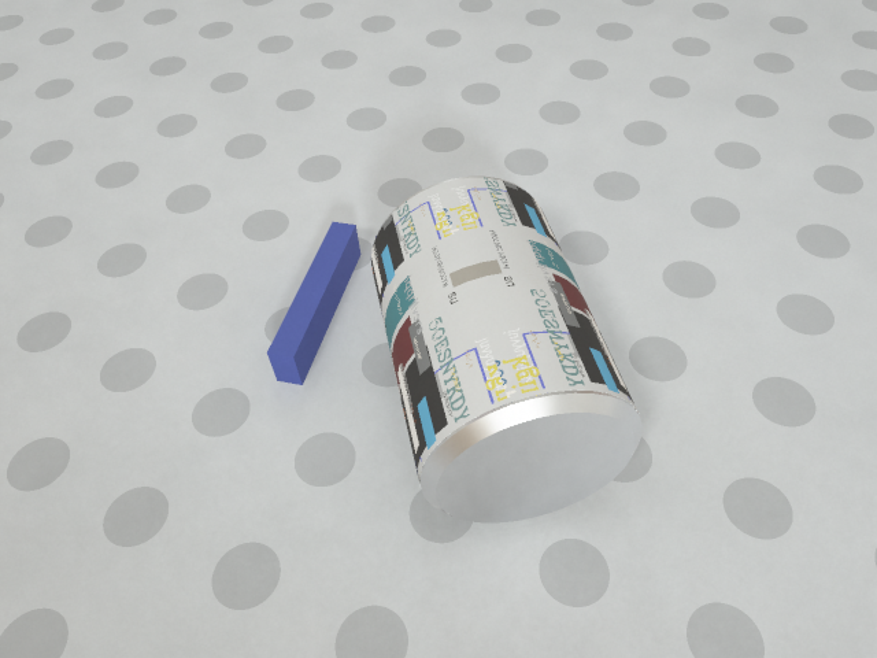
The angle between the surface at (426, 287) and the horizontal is 36 deg.
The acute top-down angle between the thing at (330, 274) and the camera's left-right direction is 76 deg.
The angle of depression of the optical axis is 50 deg.
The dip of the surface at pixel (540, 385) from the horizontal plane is 2 deg.
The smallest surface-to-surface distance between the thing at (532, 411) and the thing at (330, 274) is 25 mm.
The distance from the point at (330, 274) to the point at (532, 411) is 142 mm.
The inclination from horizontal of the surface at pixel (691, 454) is 0 deg.
